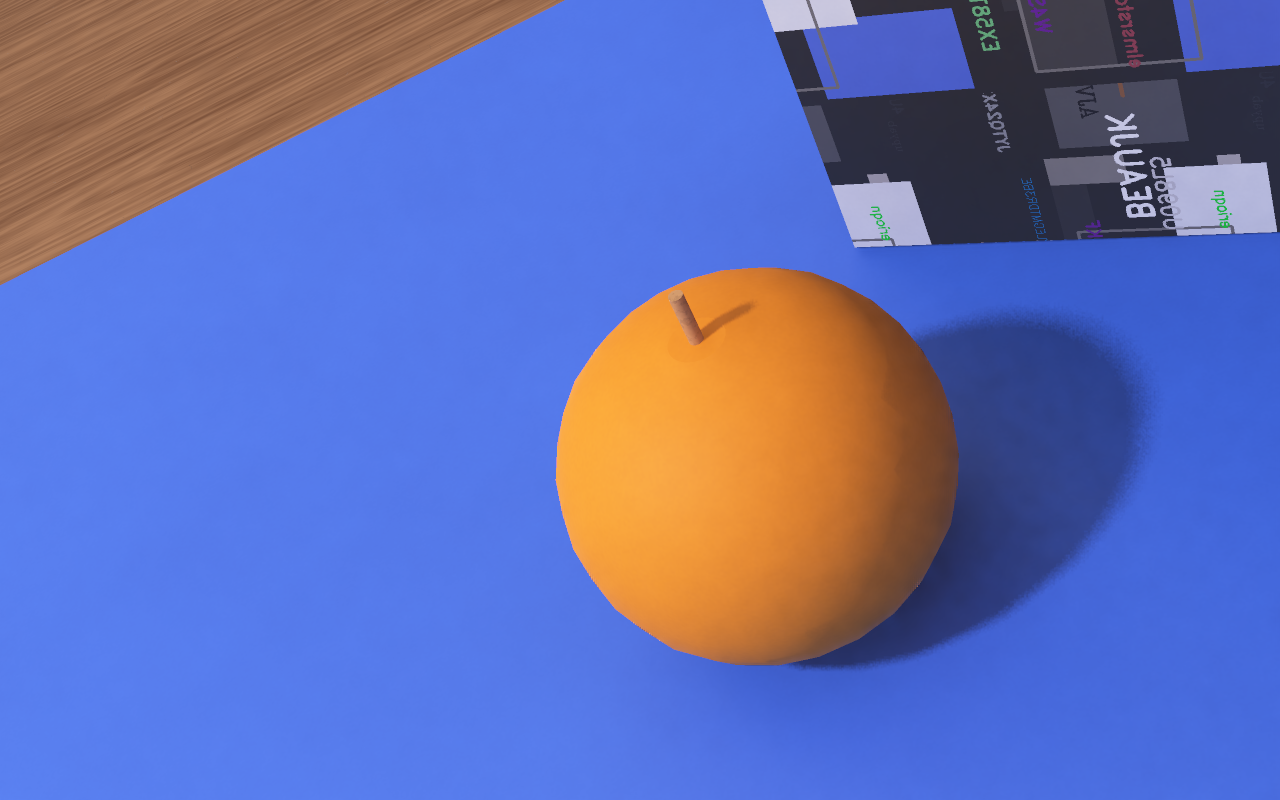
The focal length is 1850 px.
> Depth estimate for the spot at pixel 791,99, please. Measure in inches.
around 17.2 inches
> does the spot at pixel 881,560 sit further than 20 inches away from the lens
no
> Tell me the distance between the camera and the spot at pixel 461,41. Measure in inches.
around 72.1 inches
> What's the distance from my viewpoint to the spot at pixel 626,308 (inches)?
around 16.0 inches
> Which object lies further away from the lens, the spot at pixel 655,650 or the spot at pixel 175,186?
the spot at pixel 175,186
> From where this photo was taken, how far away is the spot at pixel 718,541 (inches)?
around 11.3 inches
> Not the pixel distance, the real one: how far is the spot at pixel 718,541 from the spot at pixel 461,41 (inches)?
around 63.0 inches
